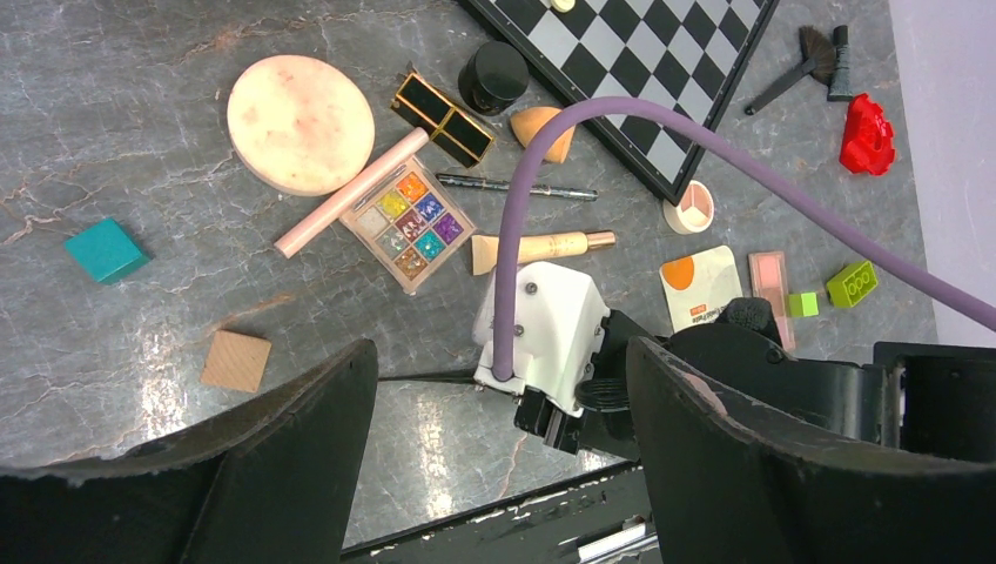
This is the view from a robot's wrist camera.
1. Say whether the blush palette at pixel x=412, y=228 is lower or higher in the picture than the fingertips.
Higher
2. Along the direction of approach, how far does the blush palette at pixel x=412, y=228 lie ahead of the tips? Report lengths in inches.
6.9 inches
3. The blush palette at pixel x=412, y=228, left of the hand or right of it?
Left
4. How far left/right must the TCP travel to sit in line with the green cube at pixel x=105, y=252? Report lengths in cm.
20.7 centimetres left
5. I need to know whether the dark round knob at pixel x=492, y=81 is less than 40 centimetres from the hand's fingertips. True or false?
True
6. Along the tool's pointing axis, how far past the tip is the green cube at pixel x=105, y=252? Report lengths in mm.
100 millimetres
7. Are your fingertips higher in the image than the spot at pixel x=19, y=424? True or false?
True
